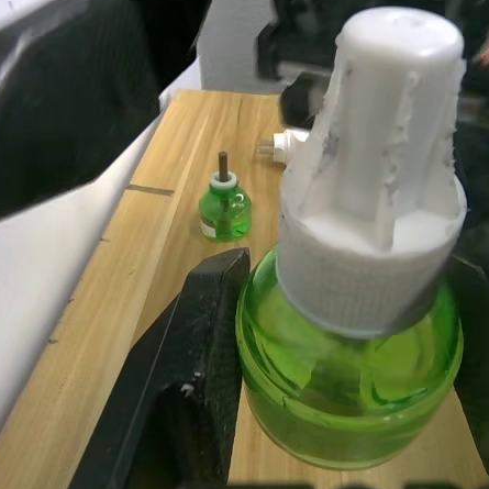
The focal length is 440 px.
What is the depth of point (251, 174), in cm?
43.0
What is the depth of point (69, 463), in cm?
22.1
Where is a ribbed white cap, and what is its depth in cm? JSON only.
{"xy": [387, 175], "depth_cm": 5.4}
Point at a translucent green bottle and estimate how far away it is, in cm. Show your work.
Location: (348, 374)
Edge pixels: (238, 345), (450, 390)
Span in pixels = sqrt((450 - 238)**2 + (390 - 345)**2) = 217 px
Real span ~ 3.4 cm
Depth = focal length * real span / span in pixels = 440 * 3.4 / 217 = 6.9 cm
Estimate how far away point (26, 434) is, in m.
0.231
